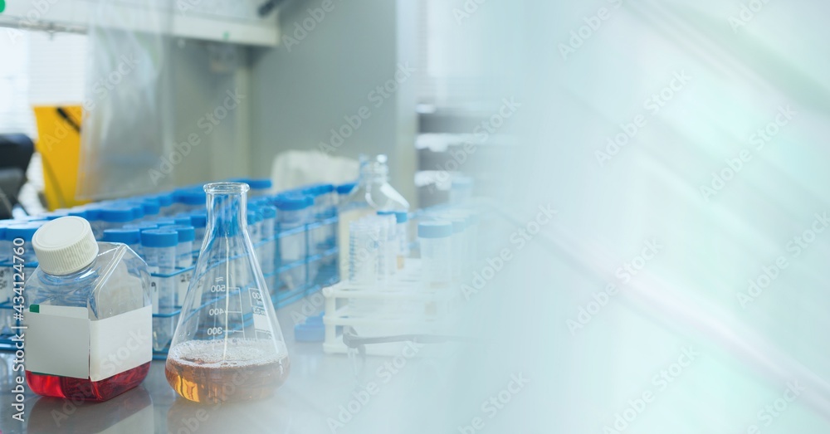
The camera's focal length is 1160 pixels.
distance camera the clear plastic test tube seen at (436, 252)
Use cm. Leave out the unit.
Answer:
108.8
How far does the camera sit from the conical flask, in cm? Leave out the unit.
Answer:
99.0
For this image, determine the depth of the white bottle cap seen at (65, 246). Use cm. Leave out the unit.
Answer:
93.8
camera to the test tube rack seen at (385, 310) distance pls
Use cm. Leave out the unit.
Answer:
107.4
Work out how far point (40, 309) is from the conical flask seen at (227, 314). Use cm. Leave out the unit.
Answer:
15.3
